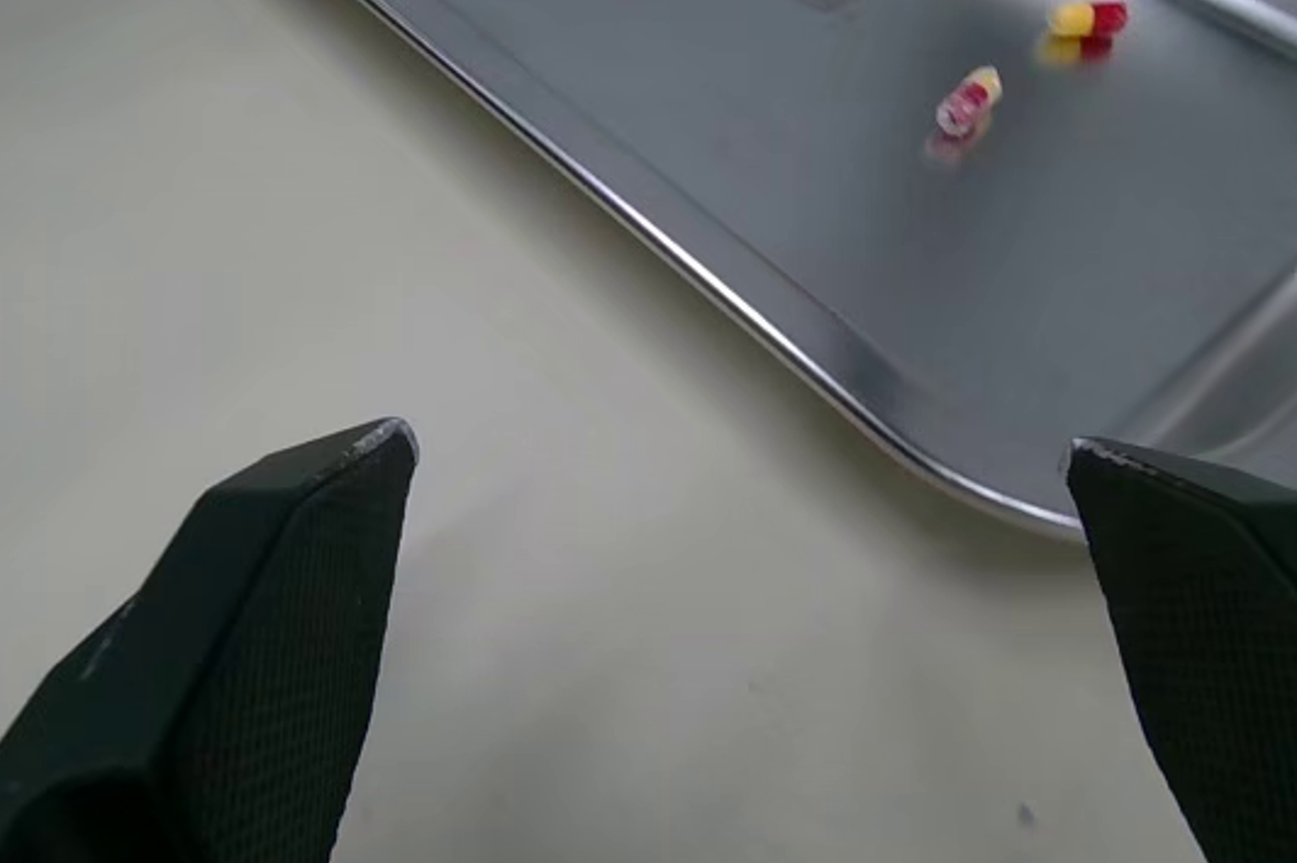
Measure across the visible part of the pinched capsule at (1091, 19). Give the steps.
Physical span ≈ 1.9 cm
Edges: (1049, 19), (1127, 19)
Span in the image = 1127 - 1049 = 78 px
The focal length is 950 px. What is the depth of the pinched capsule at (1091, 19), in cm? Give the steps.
Distance from the camera = focal length * physical span / span in the image = 950 * 1.9 / 78 = 23.1 cm
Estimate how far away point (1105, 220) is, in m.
0.190
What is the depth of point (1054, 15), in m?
0.232
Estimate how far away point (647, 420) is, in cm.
15.4
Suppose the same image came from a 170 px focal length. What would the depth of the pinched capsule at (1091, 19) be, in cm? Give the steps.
Distance from the camera = focal length * physical span / span in the image = 170 * 1.9 / 78 = 4.1 cm
